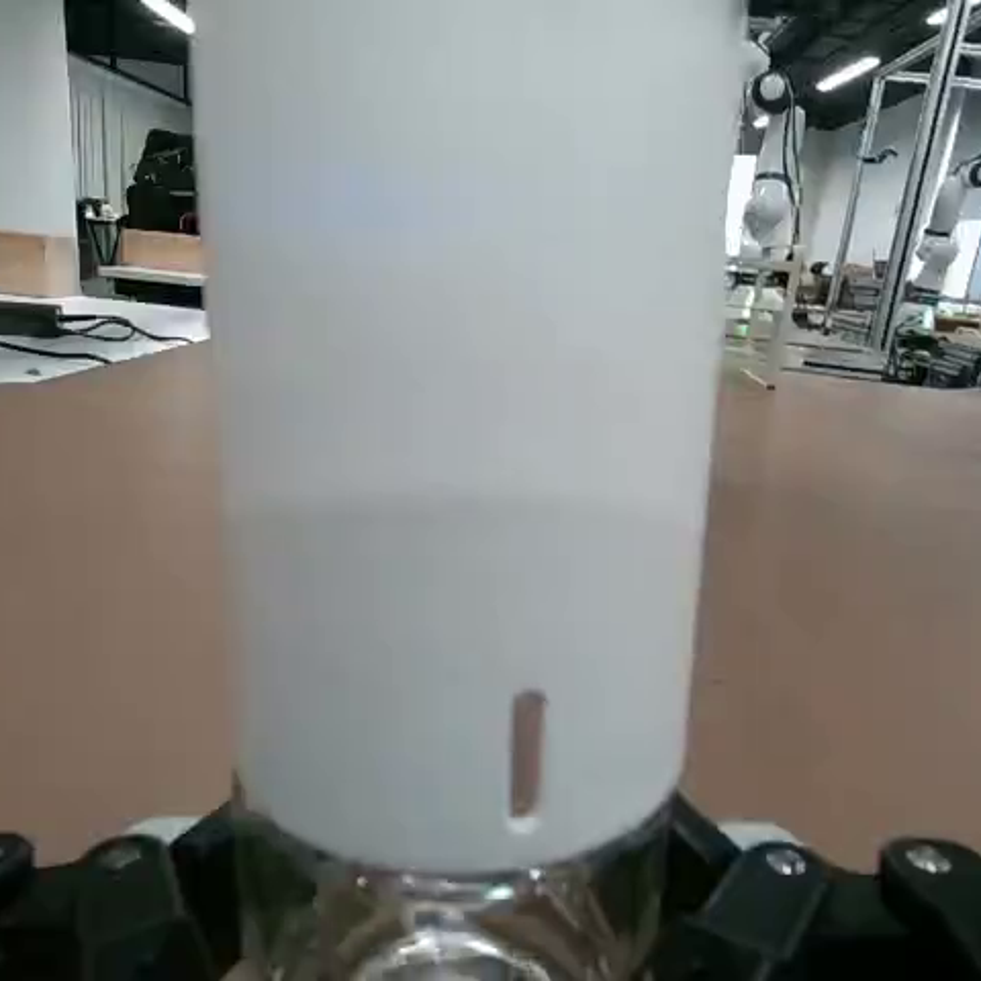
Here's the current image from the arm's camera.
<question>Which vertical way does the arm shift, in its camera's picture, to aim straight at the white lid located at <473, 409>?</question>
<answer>up</answer>
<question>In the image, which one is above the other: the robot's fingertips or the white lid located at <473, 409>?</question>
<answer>the white lid located at <473, 409></answer>
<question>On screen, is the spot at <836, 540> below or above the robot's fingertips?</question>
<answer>above</answer>
